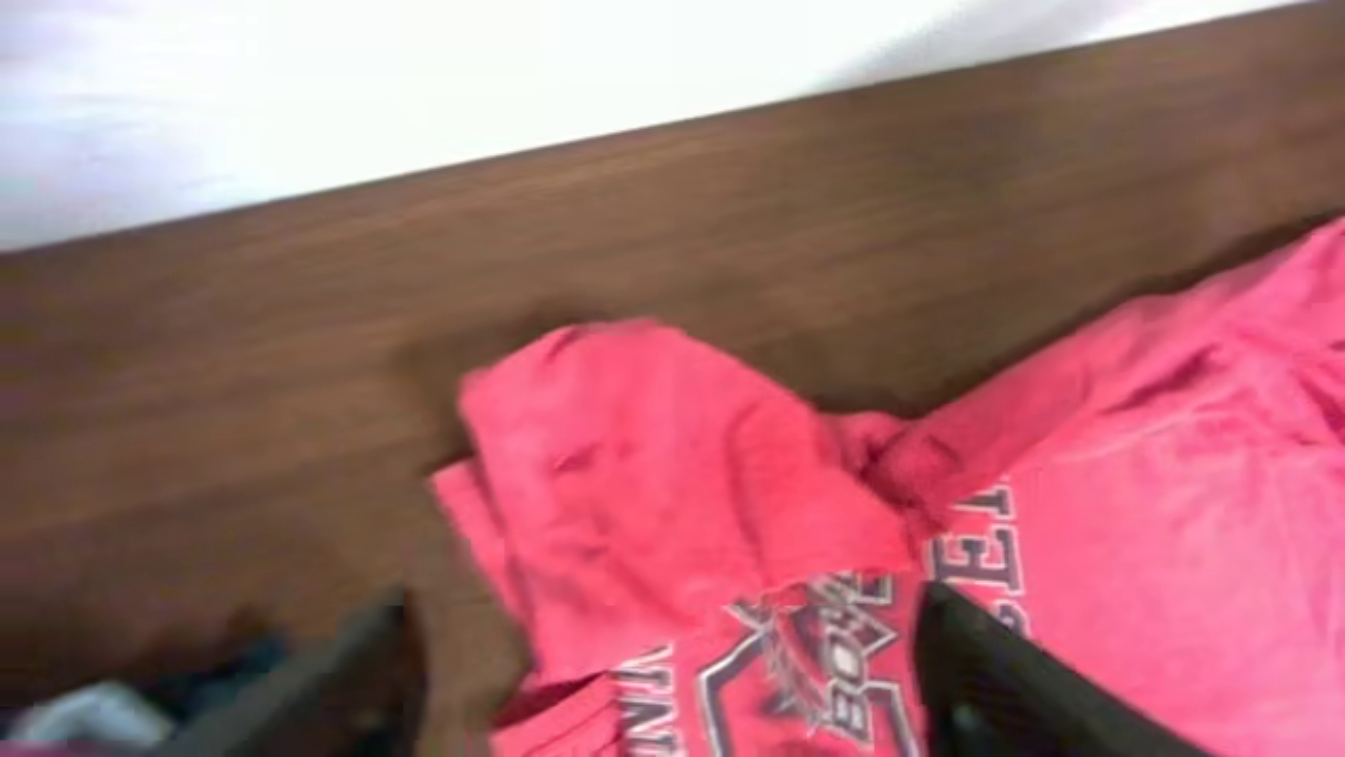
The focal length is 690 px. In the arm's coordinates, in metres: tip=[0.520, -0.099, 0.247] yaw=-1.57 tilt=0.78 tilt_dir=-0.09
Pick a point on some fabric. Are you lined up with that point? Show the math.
Fabric: pixel (707, 526)
Where the gripper would land if lowered straight down: (628, 609)
Offset right in the picture ≈ 0.036 m
Offset up in the picture ≈ 0.037 m
Picture right, in the arm's axes = (cos(yaw), sin(yaw)) = (cos(-1.57), sin(-1.57)) = (0.001, -1.000)
Picture up, in the arm's axes = (-sin(yaw), cos(yaw)) = (1.000, 0.001)
Move = offset right × picture right + offset up × picture up = 0.036 × (0.001, -1.000) + 0.037 × (1.000, 0.001) = (0.037, -0.036) m
Goal = tip + move = (0.520, -0.099) + (0.037, -0.036) = (0.557, -0.135) m
Distance to move = √(0.037² + (-0.036)²) = 0.052 m
Lined up (within 0.02 m)? 0.052 ≥ 0.02, so no
